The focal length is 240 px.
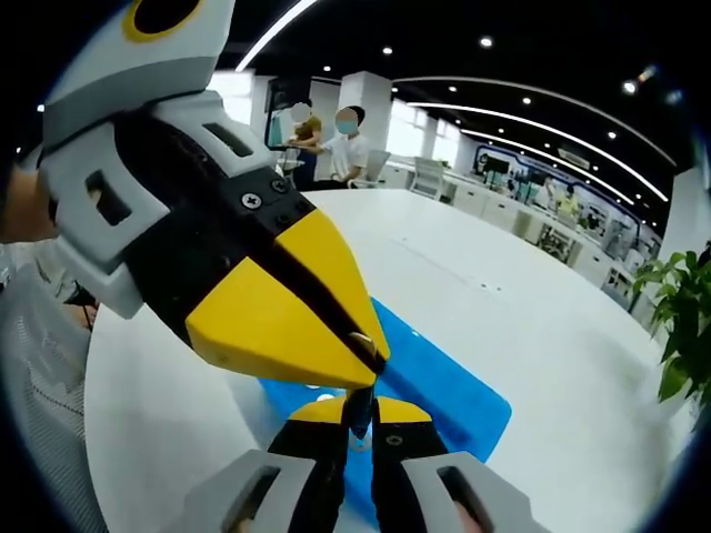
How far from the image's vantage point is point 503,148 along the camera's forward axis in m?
4.41

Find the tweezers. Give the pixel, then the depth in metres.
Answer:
(358, 410), 0.085 metres

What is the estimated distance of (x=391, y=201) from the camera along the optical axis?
2.622 feet

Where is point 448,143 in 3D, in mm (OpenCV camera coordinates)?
(2276, -3533, 4957)

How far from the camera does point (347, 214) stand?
0.60m

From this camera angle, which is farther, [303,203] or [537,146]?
[537,146]

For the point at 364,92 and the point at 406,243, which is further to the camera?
the point at 364,92

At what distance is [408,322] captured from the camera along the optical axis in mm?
275

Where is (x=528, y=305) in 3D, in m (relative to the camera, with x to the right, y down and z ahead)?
(0.304, 0.044, 0.343)

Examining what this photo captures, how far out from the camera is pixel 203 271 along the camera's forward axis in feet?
0.13

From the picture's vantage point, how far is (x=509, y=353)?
0.24 metres

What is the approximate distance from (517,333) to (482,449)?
0.750ft

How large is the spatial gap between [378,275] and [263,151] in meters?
0.30

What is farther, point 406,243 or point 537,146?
point 537,146

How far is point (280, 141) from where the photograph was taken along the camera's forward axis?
151.1 cm

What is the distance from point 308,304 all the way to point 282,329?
0.043 feet

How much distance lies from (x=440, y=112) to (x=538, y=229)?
366.6 centimetres

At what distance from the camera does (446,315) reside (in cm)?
29.5
